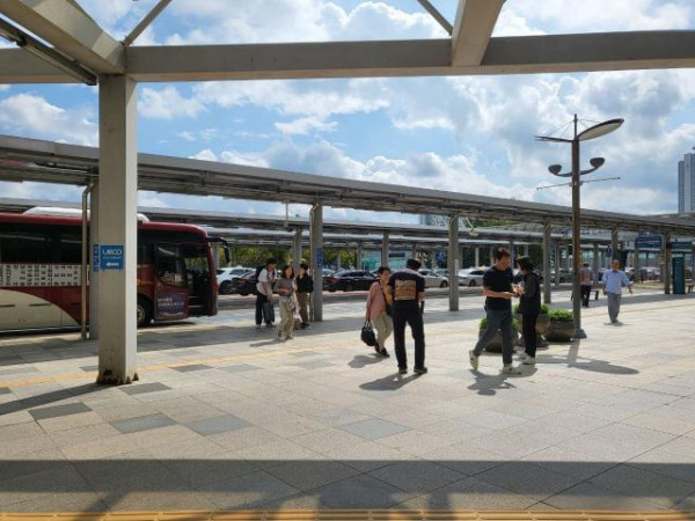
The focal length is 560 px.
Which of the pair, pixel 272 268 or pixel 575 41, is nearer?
pixel 575 41

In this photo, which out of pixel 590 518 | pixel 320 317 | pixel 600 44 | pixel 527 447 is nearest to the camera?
pixel 590 518

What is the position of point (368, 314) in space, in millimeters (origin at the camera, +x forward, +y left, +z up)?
(9938, -382, -959)

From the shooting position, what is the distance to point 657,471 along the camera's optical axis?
164 inches

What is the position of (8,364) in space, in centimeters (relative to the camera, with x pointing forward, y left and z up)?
(919, 558, -171)

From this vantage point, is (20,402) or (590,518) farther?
(20,402)

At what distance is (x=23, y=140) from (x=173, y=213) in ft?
34.6

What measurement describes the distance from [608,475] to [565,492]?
1.74 feet

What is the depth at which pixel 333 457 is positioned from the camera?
4.52 m

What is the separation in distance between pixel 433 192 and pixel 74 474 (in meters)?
14.3

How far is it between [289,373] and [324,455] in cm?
367

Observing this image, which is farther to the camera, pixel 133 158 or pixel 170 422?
pixel 133 158

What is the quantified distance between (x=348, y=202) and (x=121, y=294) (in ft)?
34.9

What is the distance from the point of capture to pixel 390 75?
7.32 meters

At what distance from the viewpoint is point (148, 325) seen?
50.5 ft

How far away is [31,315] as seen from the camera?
13.3 meters

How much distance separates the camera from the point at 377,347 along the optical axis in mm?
9781

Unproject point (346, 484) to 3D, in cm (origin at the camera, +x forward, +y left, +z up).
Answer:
(397, 0, -160)

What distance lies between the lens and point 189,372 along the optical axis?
27.4 ft

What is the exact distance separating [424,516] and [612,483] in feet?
4.87

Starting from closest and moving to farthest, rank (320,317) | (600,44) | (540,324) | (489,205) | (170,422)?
(170,422) → (600,44) → (540,324) → (320,317) → (489,205)

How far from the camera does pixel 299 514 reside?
350 centimetres

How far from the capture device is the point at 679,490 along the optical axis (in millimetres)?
3820
